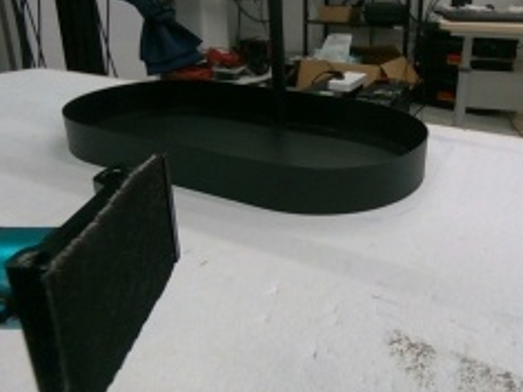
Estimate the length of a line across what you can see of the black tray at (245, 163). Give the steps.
True size ~ 25.2 cm
Edge pixels: (66, 122), (423, 169)
Apparent size = sqrt((423 - 66)**2 + (169 - 122)**2) = 360 px
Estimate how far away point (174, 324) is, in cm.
19.3
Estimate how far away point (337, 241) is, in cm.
25.5
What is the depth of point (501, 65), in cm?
269.6
